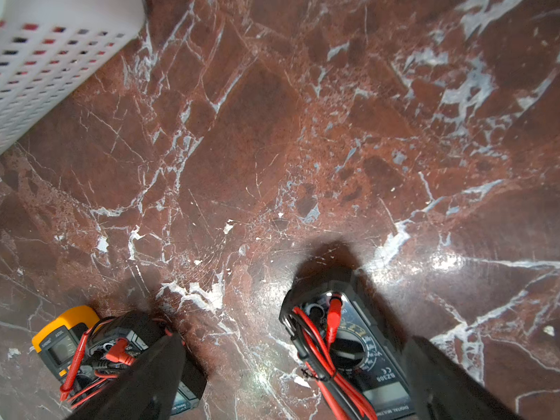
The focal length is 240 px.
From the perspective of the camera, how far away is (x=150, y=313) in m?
0.275

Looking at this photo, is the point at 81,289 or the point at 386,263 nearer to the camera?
the point at 386,263

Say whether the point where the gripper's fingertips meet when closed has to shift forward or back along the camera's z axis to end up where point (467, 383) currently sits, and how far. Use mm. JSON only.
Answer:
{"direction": "back", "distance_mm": 29}

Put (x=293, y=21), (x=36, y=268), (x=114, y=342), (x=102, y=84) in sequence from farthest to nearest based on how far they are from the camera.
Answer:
1. (x=36, y=268)
2. (x=114, y=342)
3. (x=102, y=84)
4. (x=293, y=21)

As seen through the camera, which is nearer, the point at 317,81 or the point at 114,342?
the point at 317,81

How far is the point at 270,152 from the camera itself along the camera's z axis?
0.584 feet

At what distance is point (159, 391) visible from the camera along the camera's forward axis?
0.265ft

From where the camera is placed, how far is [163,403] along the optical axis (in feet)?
0.274

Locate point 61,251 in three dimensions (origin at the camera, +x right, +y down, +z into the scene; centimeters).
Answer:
(-25.8, 4.6, 29.2)

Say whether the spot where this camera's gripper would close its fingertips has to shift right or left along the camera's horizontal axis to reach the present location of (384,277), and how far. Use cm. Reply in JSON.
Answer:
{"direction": "right", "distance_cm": 7.5}

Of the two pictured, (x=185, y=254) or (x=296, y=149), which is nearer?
(x=296, y=149)

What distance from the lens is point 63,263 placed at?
29.8 cm

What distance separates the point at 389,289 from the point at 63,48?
0.857ft

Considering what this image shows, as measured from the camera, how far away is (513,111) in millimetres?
126

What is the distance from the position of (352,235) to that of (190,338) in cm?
21.2

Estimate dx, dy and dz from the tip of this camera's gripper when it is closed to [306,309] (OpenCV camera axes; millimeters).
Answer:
(14, 16, 75)

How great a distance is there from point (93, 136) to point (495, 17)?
0.306m

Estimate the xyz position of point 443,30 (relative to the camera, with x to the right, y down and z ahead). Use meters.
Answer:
(0.091, -0.093, 0.127)

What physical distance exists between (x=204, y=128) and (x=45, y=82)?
109 millimetres

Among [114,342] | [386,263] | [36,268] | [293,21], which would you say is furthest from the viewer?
[36,268]

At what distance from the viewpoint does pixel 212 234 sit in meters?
0.216

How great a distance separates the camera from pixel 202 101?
18.4cm

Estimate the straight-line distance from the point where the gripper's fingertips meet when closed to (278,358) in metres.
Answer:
0.163

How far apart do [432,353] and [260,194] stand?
0.143m

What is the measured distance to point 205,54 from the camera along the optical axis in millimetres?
173

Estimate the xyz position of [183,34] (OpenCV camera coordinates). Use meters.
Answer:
(-0.069, -0.118, 0.174)

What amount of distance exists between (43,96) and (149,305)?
201mm
